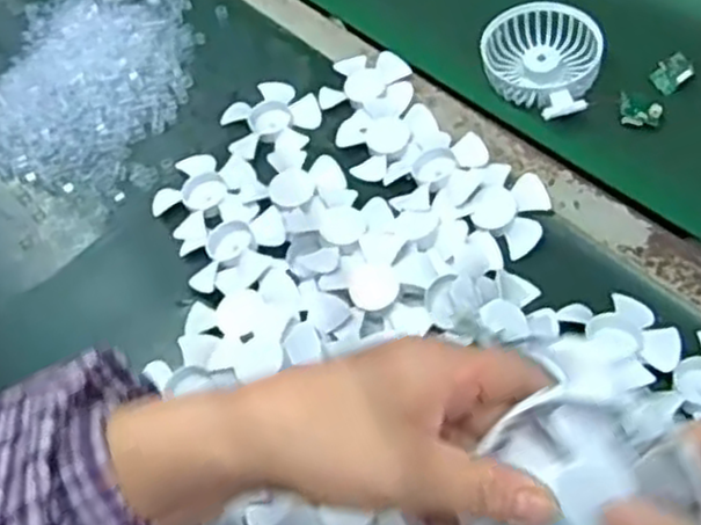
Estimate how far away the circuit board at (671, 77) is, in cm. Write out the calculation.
Endpoints: (655, 89), (688, 59)
True size ~ 3.3 cm
Size in pixels = sqrt((688 - 655)**2 + (89 - 59)**2) = 45 px
Focal length ~ 850 px
Depth = focal length * true size / size in pixels = 850 * 3.3 / 45 = 62.3 cm
